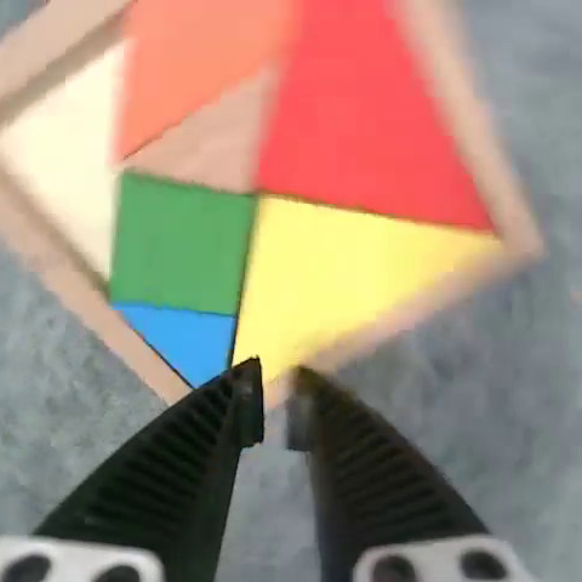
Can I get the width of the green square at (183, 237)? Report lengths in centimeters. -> Approximately 3.4cm
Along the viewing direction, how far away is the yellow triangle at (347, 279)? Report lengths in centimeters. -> Approximately 16.0cm
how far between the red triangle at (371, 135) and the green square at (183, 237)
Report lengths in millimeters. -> Approximately 56mm
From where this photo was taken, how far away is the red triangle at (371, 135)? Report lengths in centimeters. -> Approximately 14.1cm
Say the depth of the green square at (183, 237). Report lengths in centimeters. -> Approximately 14.7cm
